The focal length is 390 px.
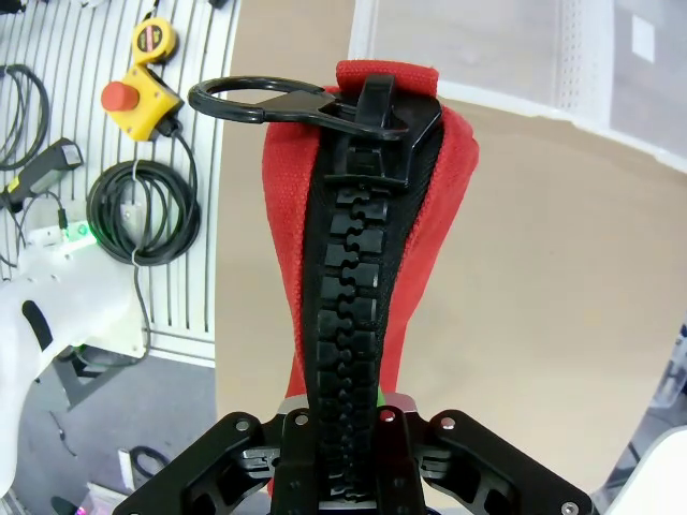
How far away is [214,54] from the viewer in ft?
1.453

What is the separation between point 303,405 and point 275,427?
0.043 ft

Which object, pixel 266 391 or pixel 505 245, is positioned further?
pixel 266 391

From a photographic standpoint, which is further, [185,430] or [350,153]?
[185,430]

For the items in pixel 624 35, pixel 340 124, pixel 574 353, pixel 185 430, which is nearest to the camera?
pixel 340 124

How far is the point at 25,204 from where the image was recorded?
0.481 meters

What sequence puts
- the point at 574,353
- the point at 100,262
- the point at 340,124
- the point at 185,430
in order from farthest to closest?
the point at 185,430, the point at 100,262, the point at 574,353, the point at 340,124

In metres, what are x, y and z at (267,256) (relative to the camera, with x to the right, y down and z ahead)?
(-0.074, -0.008, 0.375)

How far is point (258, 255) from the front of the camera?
37.6 cm

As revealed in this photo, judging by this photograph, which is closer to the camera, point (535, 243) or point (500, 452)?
point (500, 452)

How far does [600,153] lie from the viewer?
33.2cm

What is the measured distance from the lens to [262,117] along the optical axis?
3.73 inches

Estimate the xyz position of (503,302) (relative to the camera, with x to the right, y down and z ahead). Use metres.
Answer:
(0.166, 0.038, 0.380)

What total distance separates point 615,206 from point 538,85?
15.5cm

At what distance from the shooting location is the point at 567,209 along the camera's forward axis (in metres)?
0.350

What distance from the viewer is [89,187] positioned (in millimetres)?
488

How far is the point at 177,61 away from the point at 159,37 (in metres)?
0.051

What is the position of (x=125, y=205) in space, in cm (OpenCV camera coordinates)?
(-30.5, -8.4, 48.2)

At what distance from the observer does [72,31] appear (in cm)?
42.0

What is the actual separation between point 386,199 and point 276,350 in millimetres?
339

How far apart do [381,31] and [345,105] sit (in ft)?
0.891

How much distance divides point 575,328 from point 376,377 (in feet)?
1.273

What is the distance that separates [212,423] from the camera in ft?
5.001
